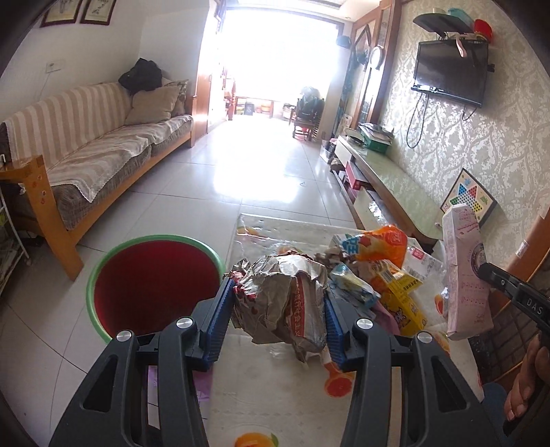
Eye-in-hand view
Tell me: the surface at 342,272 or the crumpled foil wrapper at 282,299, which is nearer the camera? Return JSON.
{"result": "crumpled foil wrapper at 282,299"}
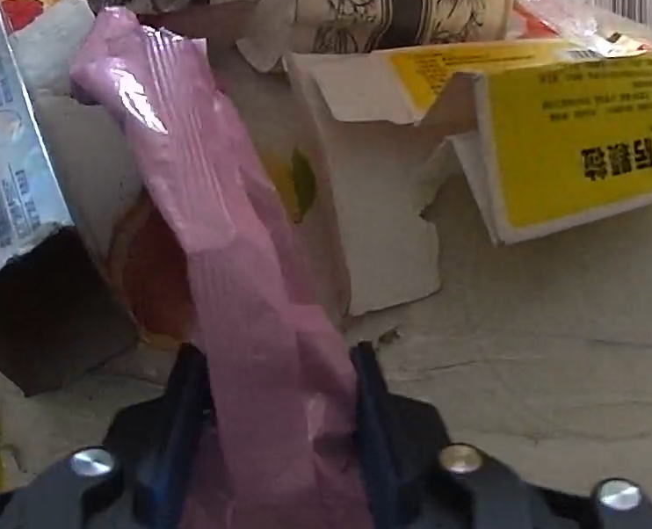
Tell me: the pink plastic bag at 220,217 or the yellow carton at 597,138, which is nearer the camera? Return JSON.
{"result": "pink plastic bag"}
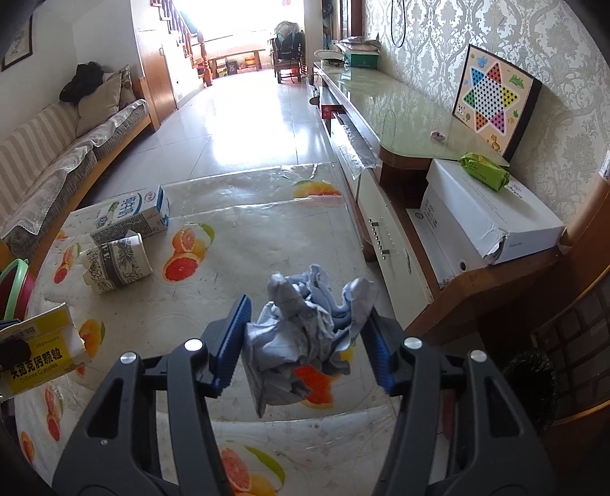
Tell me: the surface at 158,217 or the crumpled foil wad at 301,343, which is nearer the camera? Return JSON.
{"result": "crumpled foil wad at 301,343"}
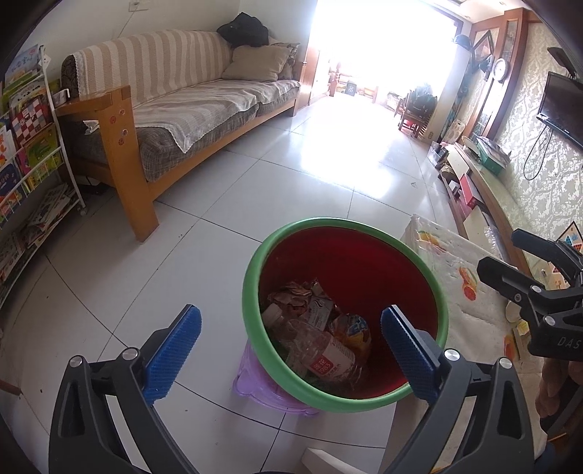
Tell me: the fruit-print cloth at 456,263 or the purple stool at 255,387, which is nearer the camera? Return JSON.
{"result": "fruit-print cloth"}
